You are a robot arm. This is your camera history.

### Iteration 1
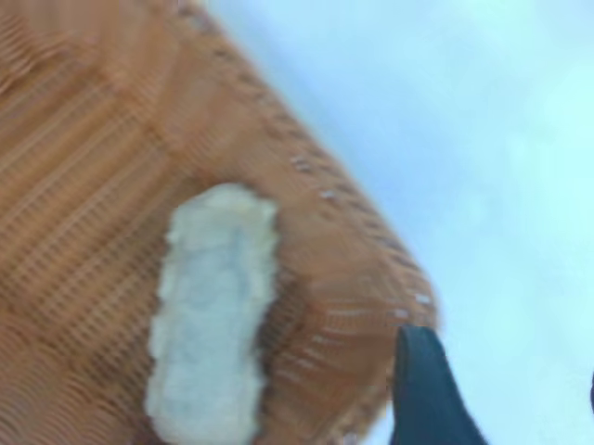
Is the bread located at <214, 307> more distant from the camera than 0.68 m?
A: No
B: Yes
A: No
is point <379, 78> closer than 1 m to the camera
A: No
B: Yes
B: Yes
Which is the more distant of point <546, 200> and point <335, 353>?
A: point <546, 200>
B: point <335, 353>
A: point <546, 200>

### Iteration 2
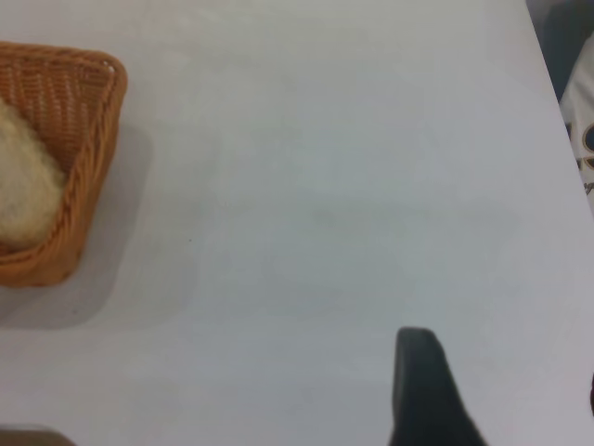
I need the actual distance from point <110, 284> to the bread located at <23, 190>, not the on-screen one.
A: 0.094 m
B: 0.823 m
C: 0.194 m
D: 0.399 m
A: 0.094 m
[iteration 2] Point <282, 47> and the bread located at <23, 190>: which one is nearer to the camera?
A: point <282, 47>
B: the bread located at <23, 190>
B: the bread located at <23, 190>
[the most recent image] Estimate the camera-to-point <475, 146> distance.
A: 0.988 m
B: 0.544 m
B: 0.544 m
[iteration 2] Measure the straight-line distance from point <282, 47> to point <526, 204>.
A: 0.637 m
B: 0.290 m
B: 0.290 m
